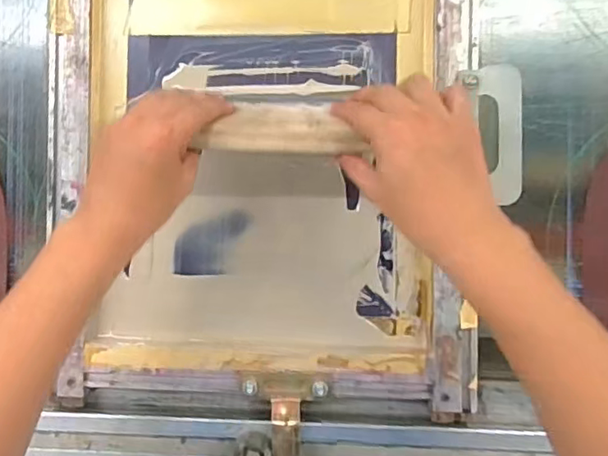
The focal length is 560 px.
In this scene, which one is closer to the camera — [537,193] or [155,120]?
[155,120]

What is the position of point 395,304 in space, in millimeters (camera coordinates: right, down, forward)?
(84, 70, 552)

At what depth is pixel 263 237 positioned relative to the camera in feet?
1.780

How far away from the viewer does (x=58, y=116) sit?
19.59 inches

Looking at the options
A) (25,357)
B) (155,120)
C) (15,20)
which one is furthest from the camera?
(15,20)

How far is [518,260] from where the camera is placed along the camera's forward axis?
35.9 centimetres

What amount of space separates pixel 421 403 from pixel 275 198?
23.2 cm

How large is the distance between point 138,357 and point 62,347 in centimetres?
17.4

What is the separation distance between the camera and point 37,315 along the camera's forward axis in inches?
13.50

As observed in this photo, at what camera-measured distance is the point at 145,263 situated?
54.0 cm

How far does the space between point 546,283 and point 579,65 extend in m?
0.273

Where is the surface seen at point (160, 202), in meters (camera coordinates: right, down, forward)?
(-0.104, -0.019, 0.392)

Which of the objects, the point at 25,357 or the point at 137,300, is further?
the point at 137,300

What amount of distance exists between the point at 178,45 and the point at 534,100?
342 millimetres

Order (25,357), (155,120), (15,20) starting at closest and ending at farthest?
(25,357) < (155,120) < (15,20)

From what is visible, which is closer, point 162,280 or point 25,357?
point 25,357

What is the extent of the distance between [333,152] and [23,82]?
0.328m

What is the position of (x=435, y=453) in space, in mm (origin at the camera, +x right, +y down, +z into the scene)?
(120, 208, 571)

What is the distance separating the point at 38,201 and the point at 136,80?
0.506 ft

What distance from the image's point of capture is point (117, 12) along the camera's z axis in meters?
0.508

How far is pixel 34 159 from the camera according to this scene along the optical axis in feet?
1.719

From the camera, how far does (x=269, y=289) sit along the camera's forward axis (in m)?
0.547

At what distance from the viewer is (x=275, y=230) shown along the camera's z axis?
541mm
